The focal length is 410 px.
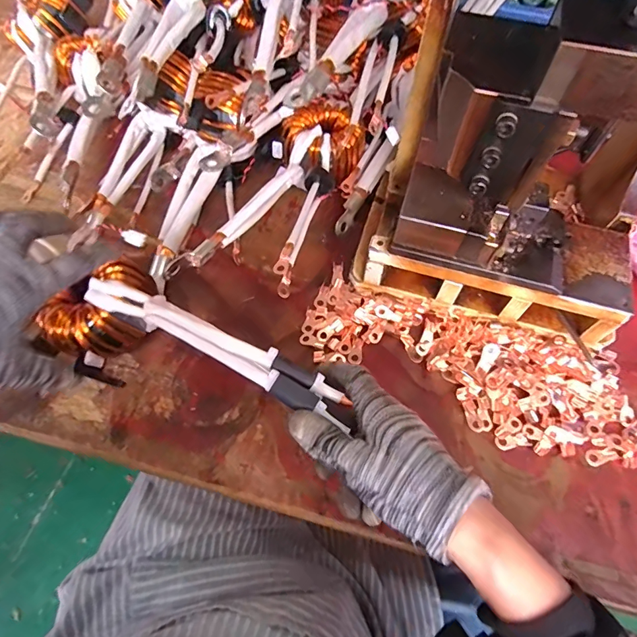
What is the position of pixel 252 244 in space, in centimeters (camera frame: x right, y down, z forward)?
(-6.7, -7.4, 41.2)

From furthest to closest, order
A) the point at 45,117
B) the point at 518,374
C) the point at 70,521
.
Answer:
the point at 70,521
the point at 45,117
the point at 518,374

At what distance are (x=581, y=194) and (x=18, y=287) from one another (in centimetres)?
50.1

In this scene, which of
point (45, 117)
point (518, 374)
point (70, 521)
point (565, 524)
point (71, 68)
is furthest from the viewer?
point (70, 521)

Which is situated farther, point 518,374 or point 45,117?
point 45,117

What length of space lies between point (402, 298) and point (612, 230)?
18.4 cm

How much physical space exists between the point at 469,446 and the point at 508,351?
8.8 cm

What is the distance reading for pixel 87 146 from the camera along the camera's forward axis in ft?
1.459

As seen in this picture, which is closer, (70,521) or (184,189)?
(184,189)

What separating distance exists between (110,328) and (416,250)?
24.6 cm

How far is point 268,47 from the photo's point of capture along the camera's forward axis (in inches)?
14.45

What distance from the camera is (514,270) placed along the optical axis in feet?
1.032

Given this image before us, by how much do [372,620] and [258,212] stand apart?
0.410m

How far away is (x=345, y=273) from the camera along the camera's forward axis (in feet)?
1.302

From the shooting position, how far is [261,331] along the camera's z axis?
36.3cm

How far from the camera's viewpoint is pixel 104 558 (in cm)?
40.0

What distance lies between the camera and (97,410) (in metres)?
0.332

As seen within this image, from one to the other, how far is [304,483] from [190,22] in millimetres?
409

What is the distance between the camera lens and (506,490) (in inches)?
11.89

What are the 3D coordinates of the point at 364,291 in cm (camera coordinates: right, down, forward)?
(4.3, -2.5, 38.0)

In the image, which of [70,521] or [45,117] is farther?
[70,521]

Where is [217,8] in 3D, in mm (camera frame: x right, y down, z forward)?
(-96, -293, 387)

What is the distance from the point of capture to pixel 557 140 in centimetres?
22.0
